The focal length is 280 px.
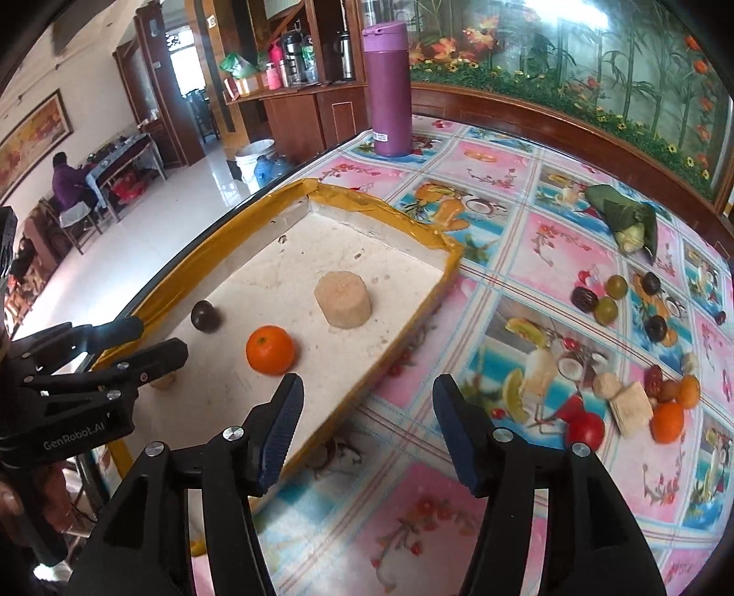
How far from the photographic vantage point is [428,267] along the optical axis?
0.775ft

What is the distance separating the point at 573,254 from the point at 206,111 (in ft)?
15.423

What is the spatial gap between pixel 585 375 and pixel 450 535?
0.151 metres

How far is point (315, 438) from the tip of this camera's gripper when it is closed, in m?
0.041

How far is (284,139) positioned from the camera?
4.610 feet

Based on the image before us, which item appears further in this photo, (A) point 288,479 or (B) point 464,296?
(B) point 464,296

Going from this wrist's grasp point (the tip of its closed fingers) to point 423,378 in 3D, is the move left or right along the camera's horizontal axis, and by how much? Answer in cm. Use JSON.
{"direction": "right", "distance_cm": 3.8}

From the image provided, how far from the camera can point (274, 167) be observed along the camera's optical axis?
1.388 m

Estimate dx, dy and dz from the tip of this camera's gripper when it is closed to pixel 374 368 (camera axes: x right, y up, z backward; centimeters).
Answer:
(0.4, 0.3, -1.8)

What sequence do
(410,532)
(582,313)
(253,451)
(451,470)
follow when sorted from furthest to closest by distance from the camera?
(582,313) → (451,470) → (410,532) → (253,451)

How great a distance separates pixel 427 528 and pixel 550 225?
1.050 ft

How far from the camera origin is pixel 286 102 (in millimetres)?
1168

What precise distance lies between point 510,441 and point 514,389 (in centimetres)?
12.0

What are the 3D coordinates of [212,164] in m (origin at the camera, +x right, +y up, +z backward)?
(-1.714, 1.595, -2.556)

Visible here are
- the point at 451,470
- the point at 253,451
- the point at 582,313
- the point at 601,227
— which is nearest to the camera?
the point at 253,451

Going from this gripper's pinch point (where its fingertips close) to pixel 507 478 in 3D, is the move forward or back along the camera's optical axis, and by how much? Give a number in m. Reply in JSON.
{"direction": "back", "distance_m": 0.075}

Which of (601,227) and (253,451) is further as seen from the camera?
(601,227)

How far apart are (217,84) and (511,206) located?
219.9cm

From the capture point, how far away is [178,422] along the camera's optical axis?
171mm

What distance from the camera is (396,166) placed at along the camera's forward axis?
36.6 centimetres

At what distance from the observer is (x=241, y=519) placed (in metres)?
0.044

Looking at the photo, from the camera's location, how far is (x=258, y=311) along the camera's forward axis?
23.0 cm

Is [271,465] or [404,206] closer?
[271,465]

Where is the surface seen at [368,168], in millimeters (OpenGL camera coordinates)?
(6, 198, -372)

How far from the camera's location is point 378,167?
0.371 metres

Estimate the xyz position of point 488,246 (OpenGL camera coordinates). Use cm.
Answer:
(12.1, 5.8, -25.2)

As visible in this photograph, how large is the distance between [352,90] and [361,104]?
9.1 centimetres
